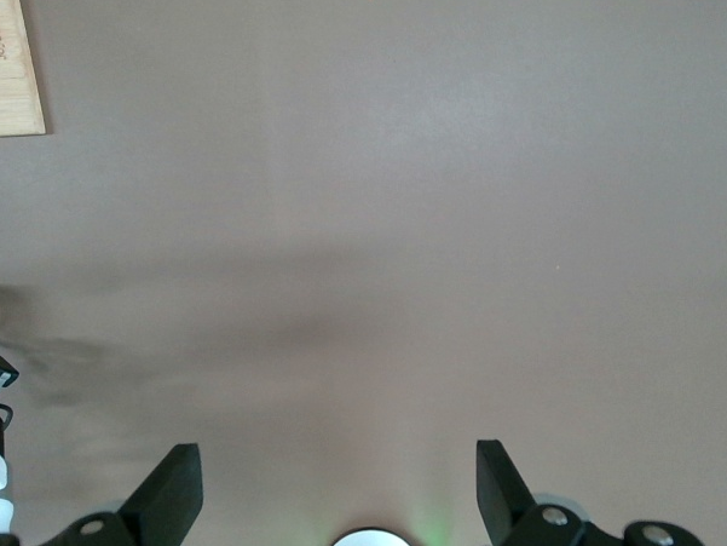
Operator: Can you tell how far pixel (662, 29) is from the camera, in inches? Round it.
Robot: Roughly 22in
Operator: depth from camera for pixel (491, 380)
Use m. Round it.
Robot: Roughly 0.65m
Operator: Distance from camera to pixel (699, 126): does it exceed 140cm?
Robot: No
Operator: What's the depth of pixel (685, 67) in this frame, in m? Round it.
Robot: Roughly 0.56m
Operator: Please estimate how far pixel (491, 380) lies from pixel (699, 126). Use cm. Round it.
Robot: Roughly 42cm
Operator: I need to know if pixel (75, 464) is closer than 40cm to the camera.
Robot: No
